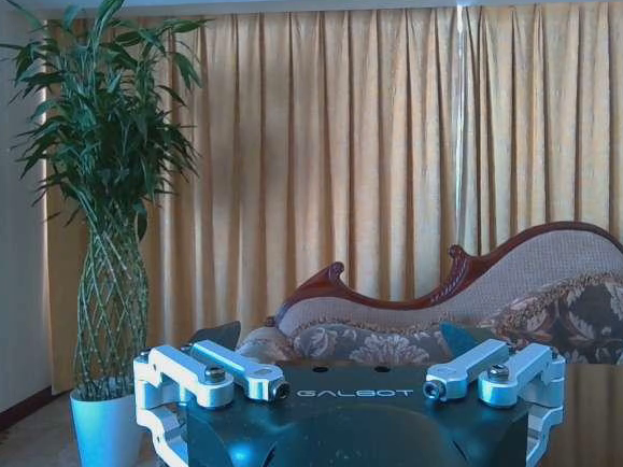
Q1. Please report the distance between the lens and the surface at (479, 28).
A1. ~2497 millimeters

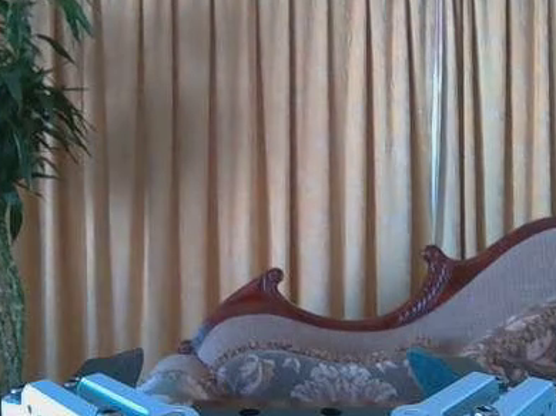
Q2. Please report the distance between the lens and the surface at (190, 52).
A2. ~2584 millimeters

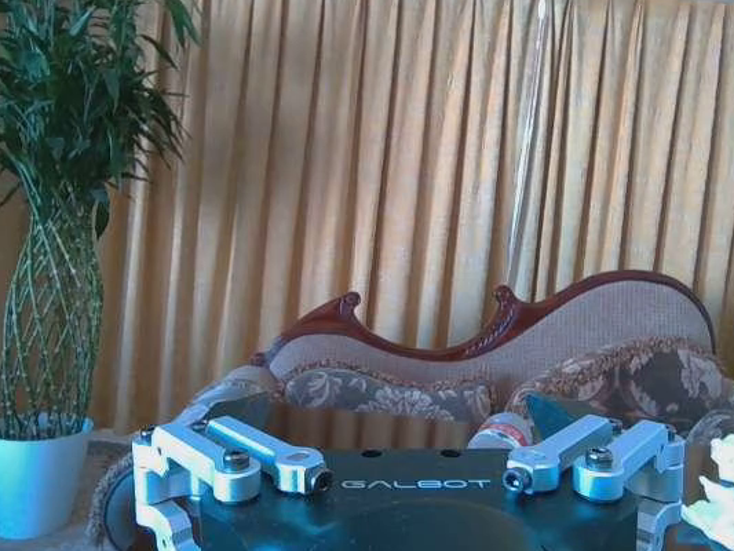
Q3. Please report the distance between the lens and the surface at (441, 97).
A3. ~2529 millimeters

